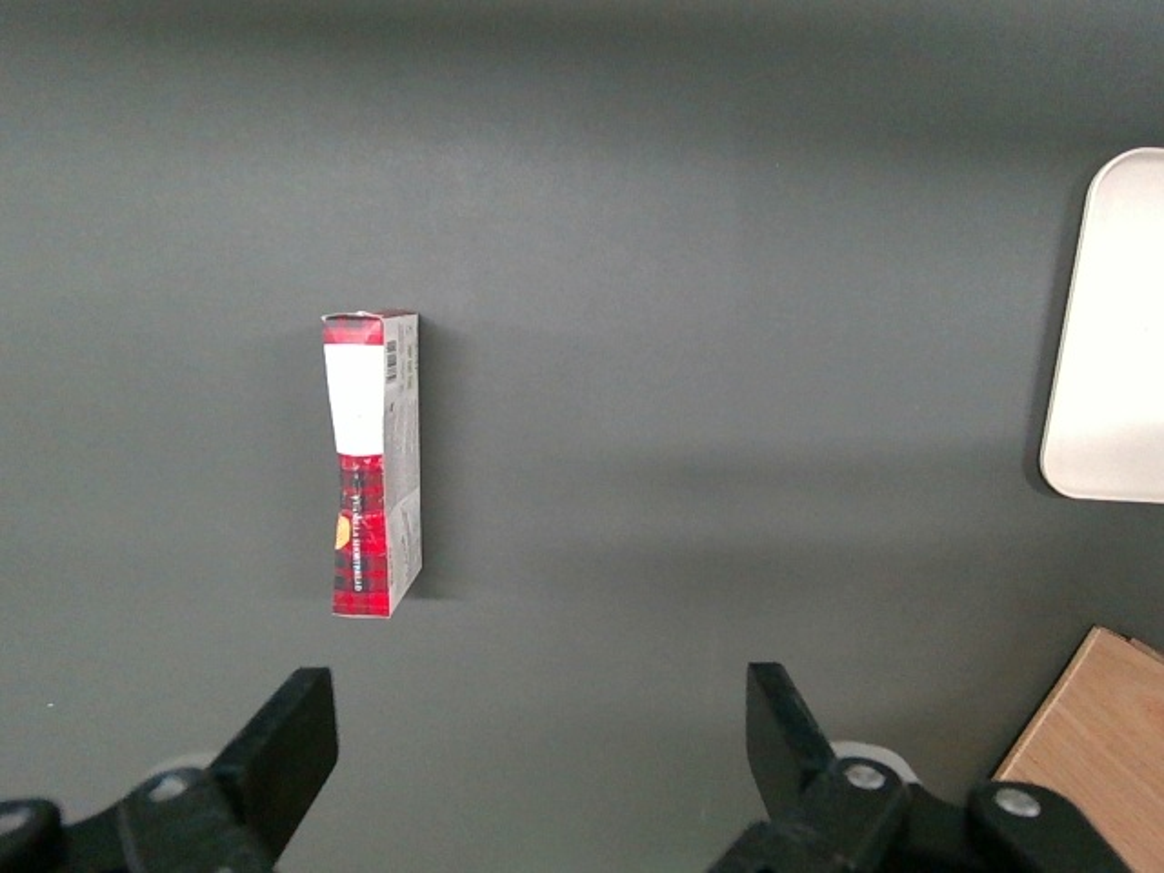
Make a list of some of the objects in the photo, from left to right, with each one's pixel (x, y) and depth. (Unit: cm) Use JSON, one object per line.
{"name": "red and white box", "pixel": [371, 359], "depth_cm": 42.9}
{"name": "brown wooden box", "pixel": [1097, 739], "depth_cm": 53.4}
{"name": "white tray", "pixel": [1104, 433], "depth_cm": 54.1}

